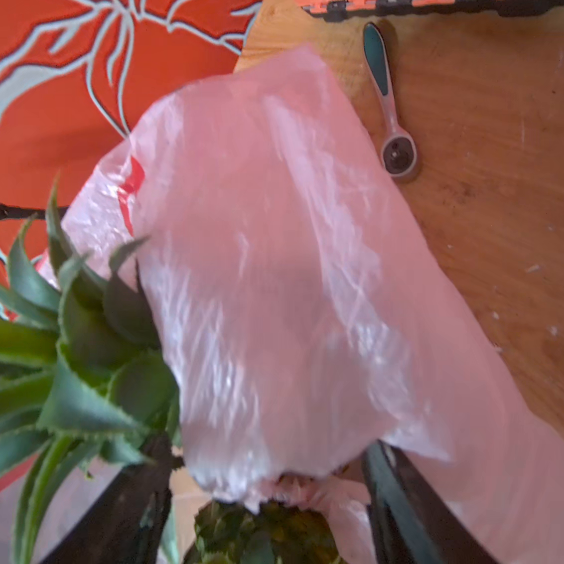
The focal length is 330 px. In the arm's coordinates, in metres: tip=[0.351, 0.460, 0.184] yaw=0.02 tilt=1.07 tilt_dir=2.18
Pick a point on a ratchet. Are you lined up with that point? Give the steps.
Ratchet: pixel (391, 121)
Spot straight below the gripper: (460, 419)
Offset right in the picture ≈ -0.010 m
Offset up in the picture ≈ 0.204 m
Picture right, in the arm's axes = (cos(yaw), sin(yaw)) = (cos(0.02), sin(0.02)) = (1.000, 0.020)
Picture up, in the arm's axes = (-sin(yaw), cos(yaw)) = (-0.020, 1.000)
Move = offset right · picture right + offset up · picture up = -0.010 · (1.000, 0.020) + 0.204 · (-0.020, 1.000) = (-0.014, 0.204) m
Goal = tip + move = (0.351, 0.460) + (-0.014, 0.204) = (0.337, 0.664) m
Length of the move = √((-0.014)² + 0.204²) = 0.204 m
Lined up (within 0.02 m)? 0.204 ≥ 0.02, so no
